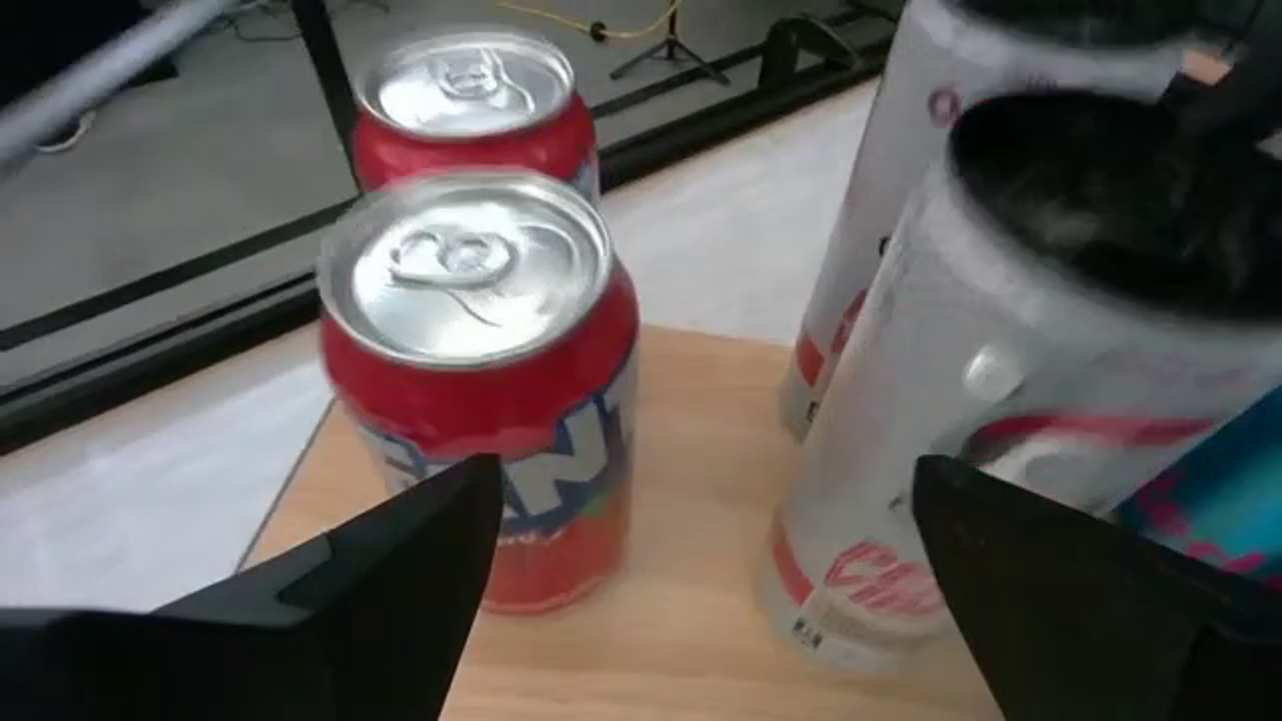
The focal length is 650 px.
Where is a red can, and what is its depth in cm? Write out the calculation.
Pixel: (469, 99)
Endpoints: (361, 106), (591, 119)
Apparent span = √((591 − 361)² + (119 − 106)²) = 230 px
True span ≈ 5.7 cm
Distance = focal length × true span / apparent span = 650 × 5.7 / 230 = 16.1 cm
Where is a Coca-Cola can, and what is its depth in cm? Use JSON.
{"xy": [982, 49], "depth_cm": 13.0}
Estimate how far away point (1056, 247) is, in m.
0.092
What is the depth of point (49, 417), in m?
0.276
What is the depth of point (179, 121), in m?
1.827
